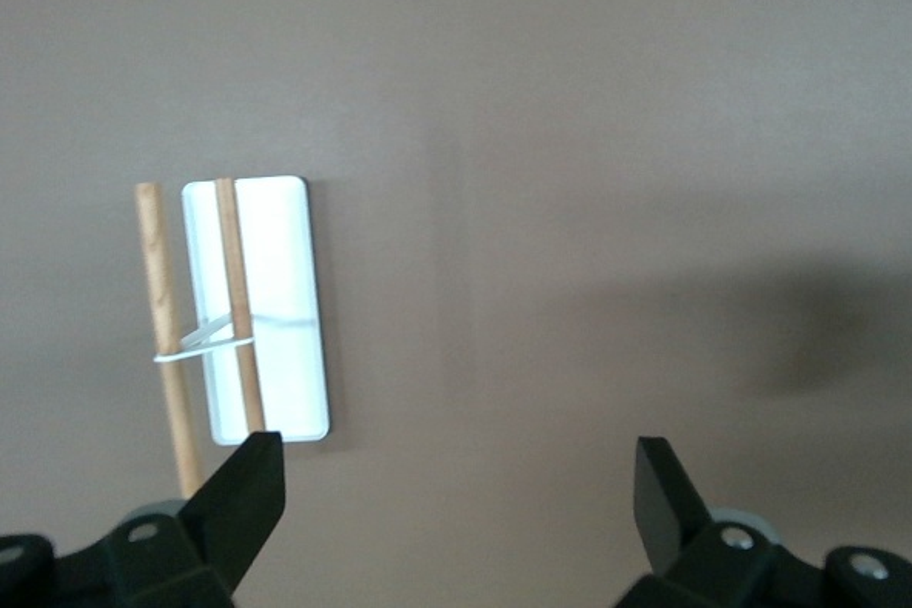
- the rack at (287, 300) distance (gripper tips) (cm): 40.8
